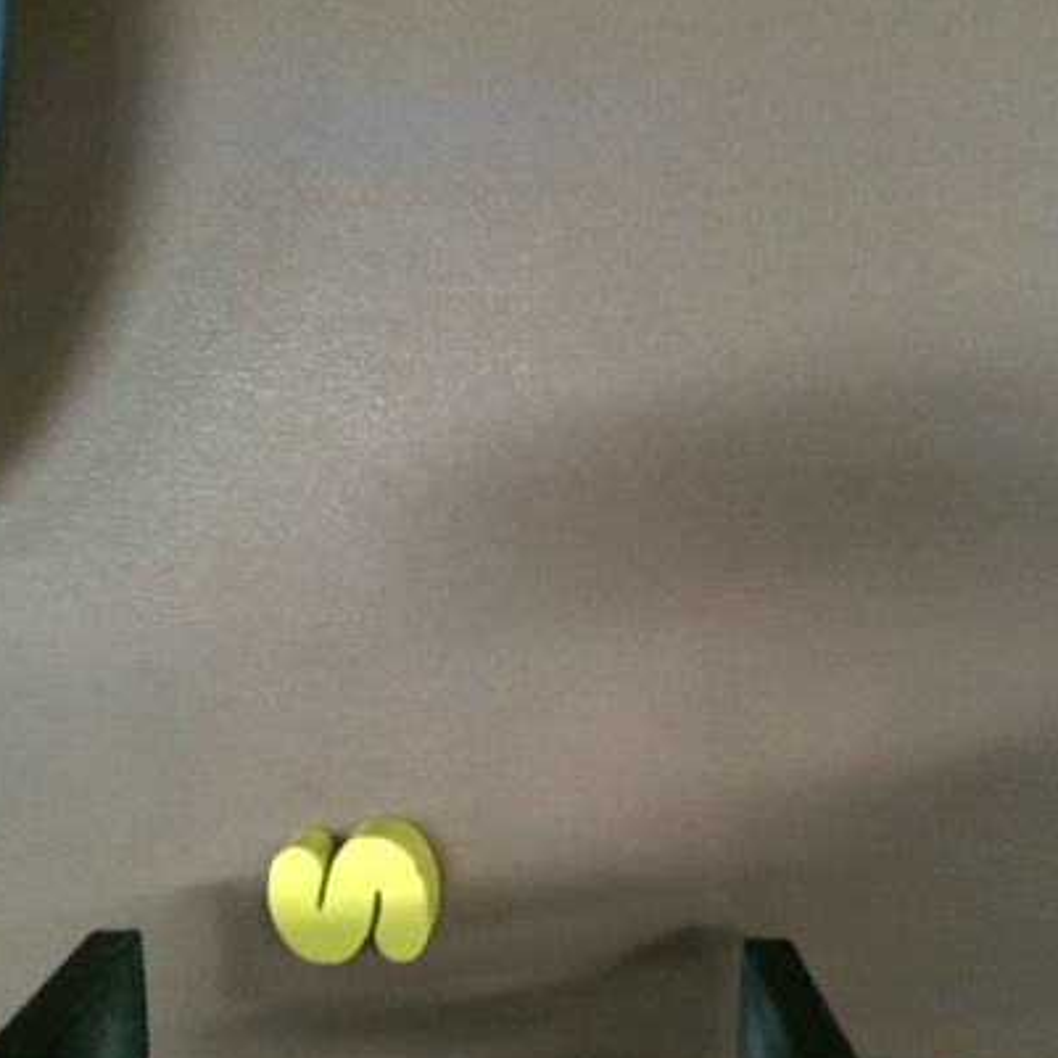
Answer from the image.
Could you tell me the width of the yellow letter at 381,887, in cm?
1.8 centimeters

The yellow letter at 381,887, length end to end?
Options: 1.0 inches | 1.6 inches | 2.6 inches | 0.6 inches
1.0 inches

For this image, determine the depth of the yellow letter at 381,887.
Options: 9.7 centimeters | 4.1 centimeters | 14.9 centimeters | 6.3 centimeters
14.9 centimeters

